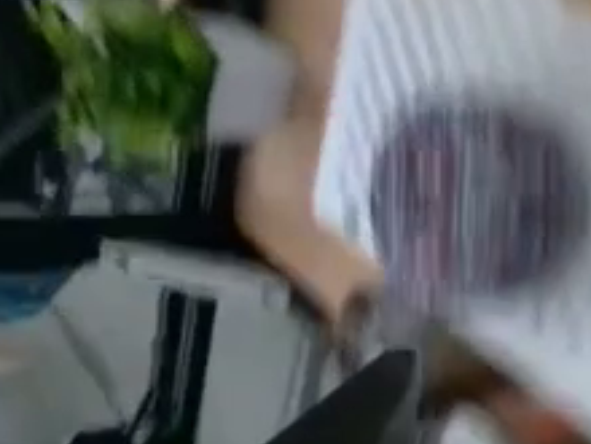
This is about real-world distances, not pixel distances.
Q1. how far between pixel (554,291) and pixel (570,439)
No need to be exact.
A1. It comes to 168 mm.

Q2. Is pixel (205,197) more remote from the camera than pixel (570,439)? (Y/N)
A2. Y

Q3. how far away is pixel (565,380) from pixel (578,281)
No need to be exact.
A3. 31 mm

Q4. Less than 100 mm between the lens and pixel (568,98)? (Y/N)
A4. N

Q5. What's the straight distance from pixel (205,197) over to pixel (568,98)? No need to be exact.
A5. Best guess: 541 mm.

